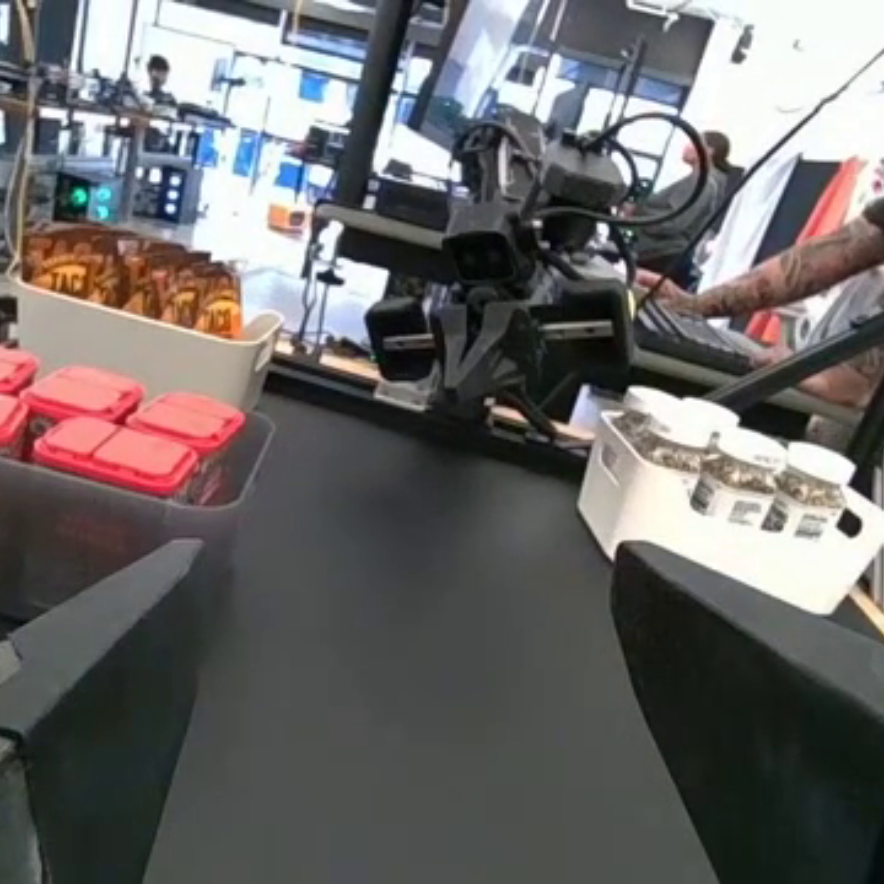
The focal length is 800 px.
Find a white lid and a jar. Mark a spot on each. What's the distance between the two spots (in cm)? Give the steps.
White lid: pixel (816, 462), depth ≈ 57.8 cm
Jar: pixel (735, 489), depth ≈ 56.1 cm
Difference across the image ≈ 7.1 cm
Depth difference = 57.8 - 56.1 = 1.7 cm
Distance = sqrt(difference across the image^2 + depth difference^2) = sqrt(7.1^2 + 1.7^2) = 7.3 cm
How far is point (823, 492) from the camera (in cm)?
56.5
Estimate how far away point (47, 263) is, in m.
0.61
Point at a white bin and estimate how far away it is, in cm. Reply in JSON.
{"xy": [74, 332], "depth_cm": 60.2}
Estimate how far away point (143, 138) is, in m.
4.86
